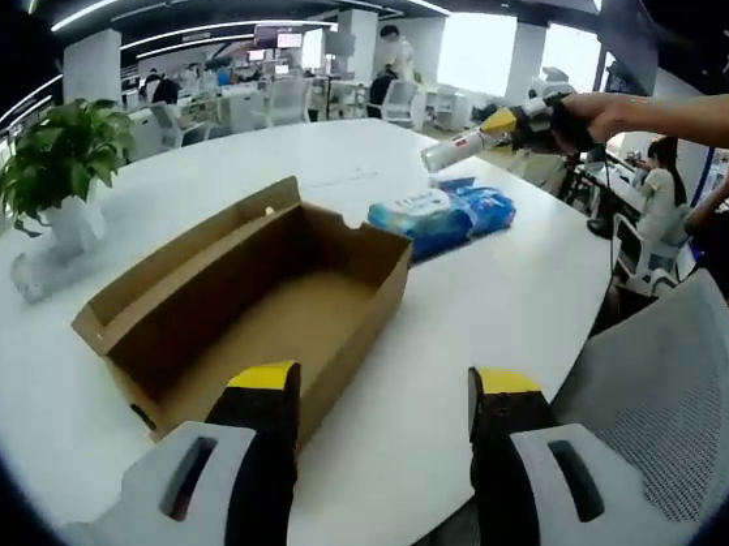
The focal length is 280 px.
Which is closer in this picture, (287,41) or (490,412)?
(490,412)

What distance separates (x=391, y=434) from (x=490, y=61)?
581.7 cm

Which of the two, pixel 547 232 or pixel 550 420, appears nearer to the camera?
pixel 550 420

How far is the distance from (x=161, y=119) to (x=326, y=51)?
2.333 metres

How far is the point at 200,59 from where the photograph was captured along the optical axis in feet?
12.357

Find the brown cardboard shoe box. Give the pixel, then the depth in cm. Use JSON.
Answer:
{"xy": [251, 300], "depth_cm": 31.3}

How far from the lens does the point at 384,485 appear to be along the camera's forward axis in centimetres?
18.1

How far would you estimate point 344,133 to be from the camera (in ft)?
3.041

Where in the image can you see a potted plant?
[59,166]

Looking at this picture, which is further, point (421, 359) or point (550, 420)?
point (421, 359)

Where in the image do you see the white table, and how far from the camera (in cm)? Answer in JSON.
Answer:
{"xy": [496, 301], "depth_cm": 34.7}

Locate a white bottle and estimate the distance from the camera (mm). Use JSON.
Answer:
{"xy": [459, 149], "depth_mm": 304}

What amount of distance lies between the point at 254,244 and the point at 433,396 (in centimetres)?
24.5

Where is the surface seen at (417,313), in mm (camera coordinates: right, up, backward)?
(64, -49, -328)

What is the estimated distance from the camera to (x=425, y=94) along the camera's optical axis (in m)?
3.743

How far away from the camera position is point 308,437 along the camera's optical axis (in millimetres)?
205

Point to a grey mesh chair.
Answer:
(652, 394)

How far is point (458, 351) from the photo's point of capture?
0.947 feet

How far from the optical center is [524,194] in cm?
64.9

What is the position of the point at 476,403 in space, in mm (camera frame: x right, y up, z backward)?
(38, -46, -84)

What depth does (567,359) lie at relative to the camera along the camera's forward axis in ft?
0.894

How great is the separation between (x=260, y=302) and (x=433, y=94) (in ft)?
16.317
